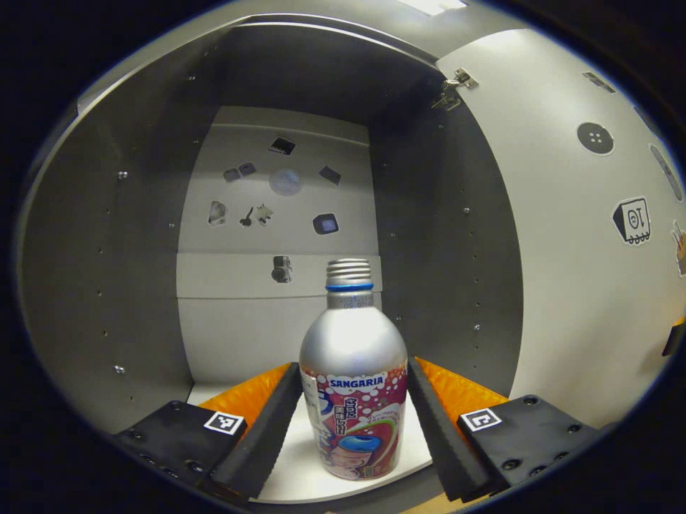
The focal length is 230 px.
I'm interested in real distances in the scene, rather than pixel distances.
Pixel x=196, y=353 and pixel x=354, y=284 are 28.8 centimetres apart.
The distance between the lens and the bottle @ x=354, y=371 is 10.0 centimetres.
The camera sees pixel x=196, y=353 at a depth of 25.2 centimetres.
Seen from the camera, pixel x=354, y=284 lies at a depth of 12.3 centimetres.
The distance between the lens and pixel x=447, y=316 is 25.6 centimetres.
